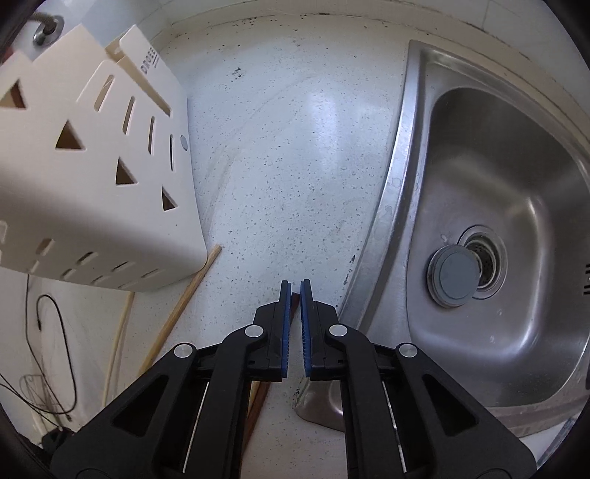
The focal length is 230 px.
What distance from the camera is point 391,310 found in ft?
0.412

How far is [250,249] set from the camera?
14.4cm

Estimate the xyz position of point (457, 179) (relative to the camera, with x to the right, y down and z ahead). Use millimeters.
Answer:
(246, -80, 270)

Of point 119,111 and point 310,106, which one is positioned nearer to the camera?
point 119,111

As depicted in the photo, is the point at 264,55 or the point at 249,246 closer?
the point at 249,246

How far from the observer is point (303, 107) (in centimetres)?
16.7

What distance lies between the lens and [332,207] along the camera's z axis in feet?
0.462

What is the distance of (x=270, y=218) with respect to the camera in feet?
0.482

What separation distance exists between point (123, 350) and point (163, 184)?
0.163 m

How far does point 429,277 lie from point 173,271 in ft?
0.916

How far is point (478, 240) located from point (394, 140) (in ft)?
0.833

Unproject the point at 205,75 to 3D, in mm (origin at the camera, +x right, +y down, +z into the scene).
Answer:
(-109, -194, 215)

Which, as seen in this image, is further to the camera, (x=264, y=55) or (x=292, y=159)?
(x=264, y=55)

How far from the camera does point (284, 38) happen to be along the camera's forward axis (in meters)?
0.209

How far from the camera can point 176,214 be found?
121mm

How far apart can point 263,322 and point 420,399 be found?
0.220ft

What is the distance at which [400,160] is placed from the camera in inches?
5.24

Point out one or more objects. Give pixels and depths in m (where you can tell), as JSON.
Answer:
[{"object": "grey plug", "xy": [455, 275], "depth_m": 0.234}, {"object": "holder", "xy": [92, 177]}, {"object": "steel sink", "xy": [490, 235]}]
